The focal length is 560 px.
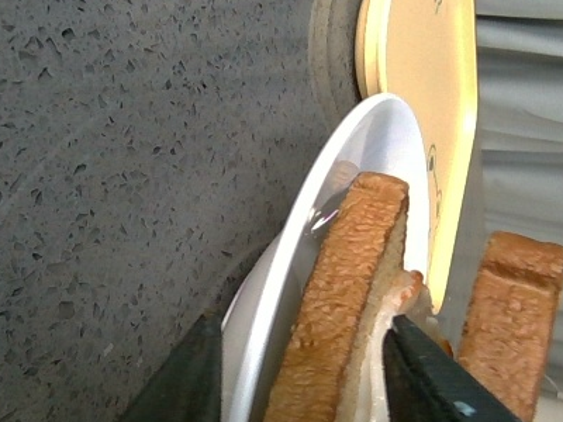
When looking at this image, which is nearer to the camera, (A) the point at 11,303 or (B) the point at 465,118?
(A) the point at 11,303

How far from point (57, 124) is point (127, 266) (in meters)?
0.03

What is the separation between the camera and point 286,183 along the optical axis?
0.595 ft

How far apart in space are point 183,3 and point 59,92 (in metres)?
0.04

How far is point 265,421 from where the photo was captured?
0.11 metres

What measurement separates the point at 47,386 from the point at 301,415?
51 millimetres

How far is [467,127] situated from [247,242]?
410 mm

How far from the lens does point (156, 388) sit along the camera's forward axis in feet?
0.26

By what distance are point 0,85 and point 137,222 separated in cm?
4.1

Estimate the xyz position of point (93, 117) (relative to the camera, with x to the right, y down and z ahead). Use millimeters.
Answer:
(-35, -17, 102)

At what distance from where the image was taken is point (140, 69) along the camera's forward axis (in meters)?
0.11

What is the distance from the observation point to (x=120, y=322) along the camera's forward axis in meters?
0.11

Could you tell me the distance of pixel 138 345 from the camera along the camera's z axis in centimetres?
11.9

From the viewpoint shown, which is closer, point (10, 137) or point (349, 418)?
point (10, 137)

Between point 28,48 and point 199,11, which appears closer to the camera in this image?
point 28,48

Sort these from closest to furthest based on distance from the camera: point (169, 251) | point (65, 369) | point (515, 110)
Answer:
point (65, 369)
point (169, 251)
point (515, 110)

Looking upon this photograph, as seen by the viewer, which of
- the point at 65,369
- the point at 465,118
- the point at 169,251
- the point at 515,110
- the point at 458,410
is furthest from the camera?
the point at 515,110

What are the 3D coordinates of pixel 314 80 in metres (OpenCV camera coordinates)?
(0.011, -0.045, 0.196)

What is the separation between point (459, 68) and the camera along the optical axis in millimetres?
474

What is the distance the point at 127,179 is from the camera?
4.40 inches

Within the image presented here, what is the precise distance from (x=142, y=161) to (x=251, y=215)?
0.05 m

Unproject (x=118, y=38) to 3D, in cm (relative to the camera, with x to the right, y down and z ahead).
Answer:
(-3.1, -3.3, 10.6)

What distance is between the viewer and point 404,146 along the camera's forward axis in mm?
185
